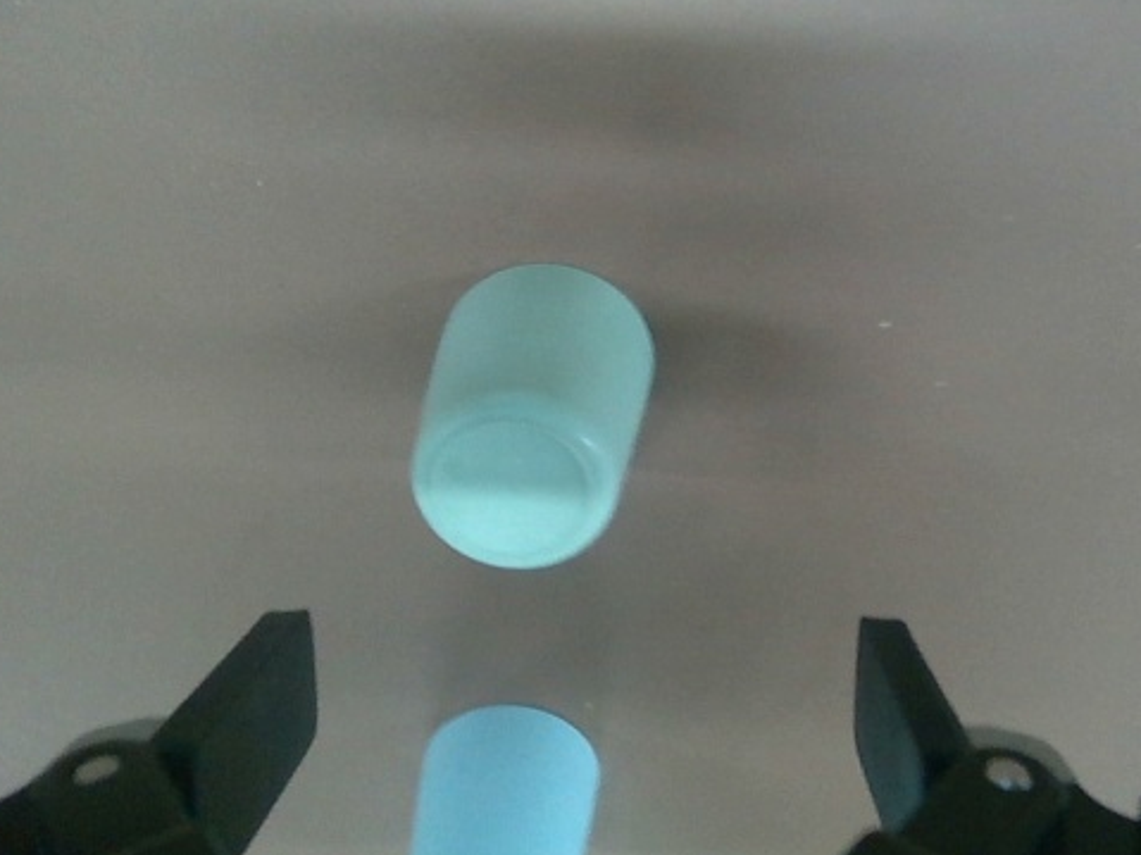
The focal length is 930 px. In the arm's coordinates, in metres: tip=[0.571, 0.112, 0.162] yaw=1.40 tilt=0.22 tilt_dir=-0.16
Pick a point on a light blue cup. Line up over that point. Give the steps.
Light blue cup: at (546, 353)
Where the gripper would land: (613, 378)
Error right in the picture ≈ -0.019 m
Error up in the picture ≈ 0.008 m
Picture right, in the arm's axes = (cos(yaw), sin(yaw)) = (cos(1.40), sin(1.40)) = (0.170, 0.985)
Picture up, in the arm's axes = (-sin(yaw), cos(yaw)) = (-0.985, 0.170)
Move = error right × picture right + error up × picture up = -0.019 × (0.170, 0.985) + 0.008 × (-0.985, 0.170) = (-0.011, -0.017) m
Goal = tip + move = (0.571, 0.112) + (-0.011, -0.017) = (0.560, 0.095) m
Distance to move = √((-0.011)² + (-0.017)²) = 0.02025 m
Lined up before the move (within 0.02 m)? 0.02025 ≥ 0.02, so no
